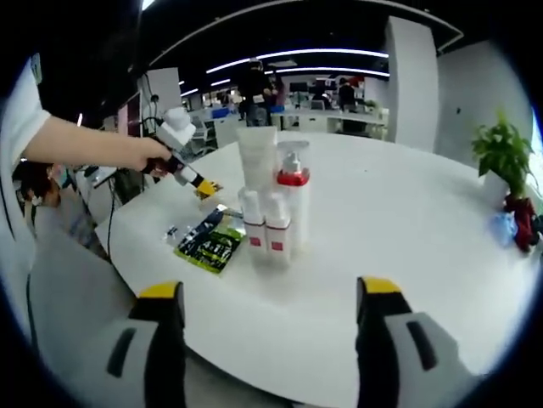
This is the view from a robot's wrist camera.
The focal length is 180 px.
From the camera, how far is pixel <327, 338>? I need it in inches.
6.0 inches.

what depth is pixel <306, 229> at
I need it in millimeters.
270 millimeters.

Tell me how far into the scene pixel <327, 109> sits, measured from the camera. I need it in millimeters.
3605 millimeters.

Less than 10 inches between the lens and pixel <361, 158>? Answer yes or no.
No.

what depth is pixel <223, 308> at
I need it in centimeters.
19.9 centimeters.

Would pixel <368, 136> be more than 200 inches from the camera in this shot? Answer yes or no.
No.

